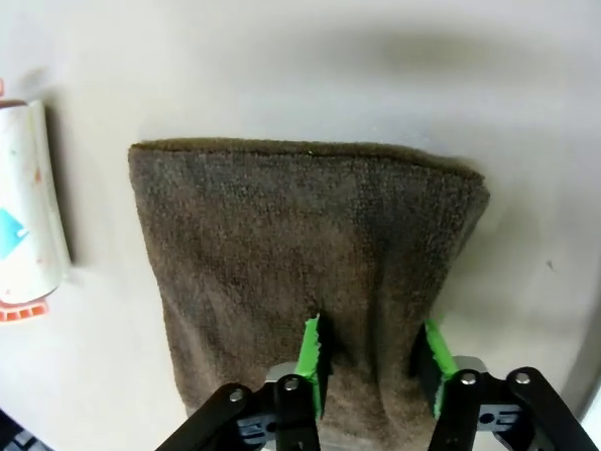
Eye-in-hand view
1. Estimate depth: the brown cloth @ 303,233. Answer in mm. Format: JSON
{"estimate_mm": 137}
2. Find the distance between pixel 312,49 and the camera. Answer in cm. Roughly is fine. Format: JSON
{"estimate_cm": 12}
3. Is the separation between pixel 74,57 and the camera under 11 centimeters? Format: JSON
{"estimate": false}
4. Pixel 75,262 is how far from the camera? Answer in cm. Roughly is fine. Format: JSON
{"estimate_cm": 20}
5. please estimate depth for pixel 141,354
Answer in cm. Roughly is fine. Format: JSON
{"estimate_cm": 21}
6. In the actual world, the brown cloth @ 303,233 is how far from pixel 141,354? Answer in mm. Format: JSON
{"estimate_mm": 144}
